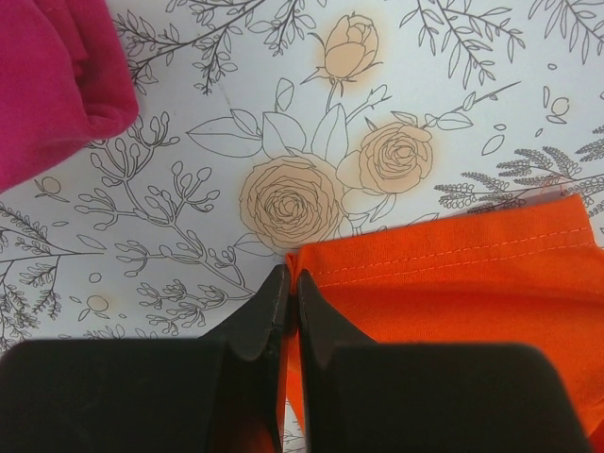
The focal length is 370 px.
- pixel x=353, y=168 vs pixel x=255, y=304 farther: Pixel x=353, y=168.
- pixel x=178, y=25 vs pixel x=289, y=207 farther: Pixel x=289, y=207.
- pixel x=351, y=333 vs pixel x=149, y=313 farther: Pixel x=149, y=313.
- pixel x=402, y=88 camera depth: 12.0 cm.
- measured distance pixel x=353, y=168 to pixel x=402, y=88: 3.1 cm.
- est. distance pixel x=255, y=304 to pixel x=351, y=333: 3.0 cm.
